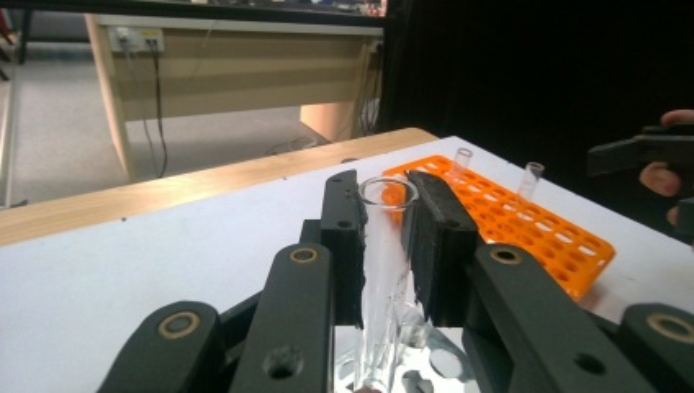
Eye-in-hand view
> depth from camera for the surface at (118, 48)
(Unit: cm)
about 126.6 centimeters
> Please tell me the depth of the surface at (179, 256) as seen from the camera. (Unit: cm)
about 34.7 centimeters
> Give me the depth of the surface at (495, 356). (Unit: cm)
about 7.0 centimeters
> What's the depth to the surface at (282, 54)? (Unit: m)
about 1.632 meters
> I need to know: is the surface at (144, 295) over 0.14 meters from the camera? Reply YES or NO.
YES
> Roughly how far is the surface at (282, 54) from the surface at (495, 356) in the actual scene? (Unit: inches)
about 68.4 inches
